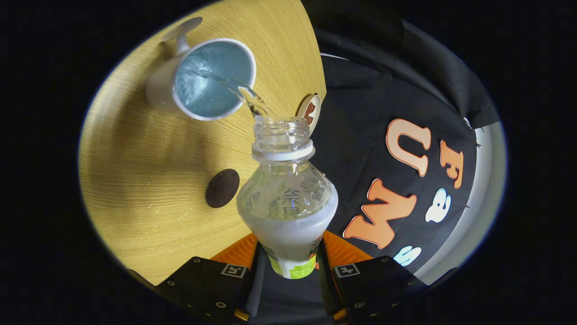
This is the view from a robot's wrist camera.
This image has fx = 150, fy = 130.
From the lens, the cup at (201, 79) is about 12.0 cm away.
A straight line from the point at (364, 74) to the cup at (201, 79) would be 95.5 cm long.
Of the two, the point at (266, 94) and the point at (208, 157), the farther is the point at (266, 94).
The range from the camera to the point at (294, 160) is 7.2 cm.
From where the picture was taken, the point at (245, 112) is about 24.9 cm away.
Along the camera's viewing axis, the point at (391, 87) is 62.1 cm out.
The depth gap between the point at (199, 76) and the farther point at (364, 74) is 54.6 cm.
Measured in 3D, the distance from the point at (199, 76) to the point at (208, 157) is 15.6 cm.
